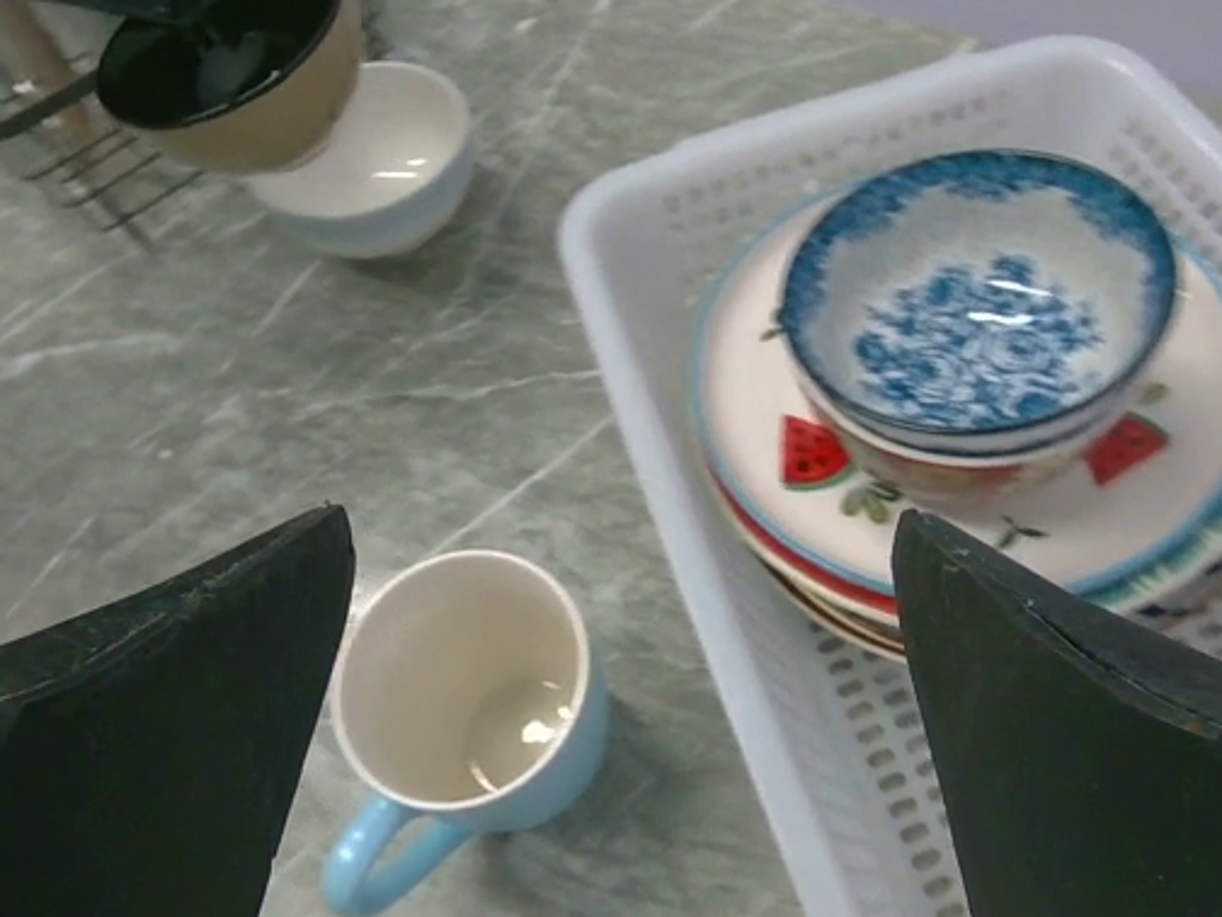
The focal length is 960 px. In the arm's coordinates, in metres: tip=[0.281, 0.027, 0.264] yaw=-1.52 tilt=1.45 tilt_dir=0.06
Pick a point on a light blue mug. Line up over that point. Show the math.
Light blue mug: at (469, 685)
Where the gripper would land: (715, 827)
Gap right in the image ≈ -0.094 m
Gap up in the image ≈ 0.048 m
Image right, in the arm's axes = (cos(yaw), sin(yaw)) = (cos(-1.52), sin(-1.52)) = (0.051, -0.999)
Image up, in the arm's axes = (-sin(yaw), cos(yaw)) = (0.999, 0.051)
Move = gap right × image right + gap up × image up = -0.094 × (0.051, -0.999) + 0.048 × (0.999, 0.051) = (0.043, 0.096) m
Goal = tip + move = (0.281, 0.027) + (0.043, 0.096) = (0.324, 0.123) m
Distance to move = √(0.043² + 0.096²) = 0.105 m
Lined up before moving (within 0.02 m)? 0.105 ≥ 0.02, so no
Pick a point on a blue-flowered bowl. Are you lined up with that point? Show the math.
Blue-flowered bowl: at (980, 299)
Where the gripper would land: (715, 827)
Gap right in the image ≈ 0.106 m
Gap up in the image ≈ 0.157 m
Image right, in the arm's axes = (cos(yaw), sin(yaw)) = (cos(-1.52), sin(-1.52)) = (0.051, -0.999)
Image up, in the arm's axes = (-sin(yaw), cos(yaw)) = (0.999, 0.051)
Move = gap right × image right + gap up × image up = 0.106 × (0.051, -0.999) + 0.157 × (0.999, 0.051) = (0.162, -0.098) m
Goal = tip + move = (0.281, 0.027) + (0.162, -0.098) = (0.443, -0.071) m
Distance to move = √(0.162² + (-0.098)²) = 0.189 m
Lined up (within 0.02 m)? 0.189 ≥ 0.02, so no
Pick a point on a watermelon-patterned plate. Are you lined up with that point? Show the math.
Watermelon-patterned plate: at (1152, 505)
Where the gripper would land: (715, 827)
Gap right in the image ≈ 0.157 m
Gap up in the image ≈ 0.085 m
Image right, in the arm's axes = (cos(yaw), sin(yaw)) = (cos(-1.52), sin(-1.52)) = (0.051, -0.999)
Image up, in the arm's axes = (-sin(yaw), cos(yaw)) = (0.999, 0.051)
Move = gap right × image right + gap up × image up = 0.157 × (0.051, -0.999) + 0.085 × (0.999, 0.051) = (0.093, -0.153) m
Goal = tip + move = (0.281, 0.027) + (0.093, -0.153) = (0.374, -0.126) m
Distance to move = √(0.093² + (-0.153)²) = 0.179 m
Lined up (within 0.02 m)? 0.179 ≥ 0.02, so no
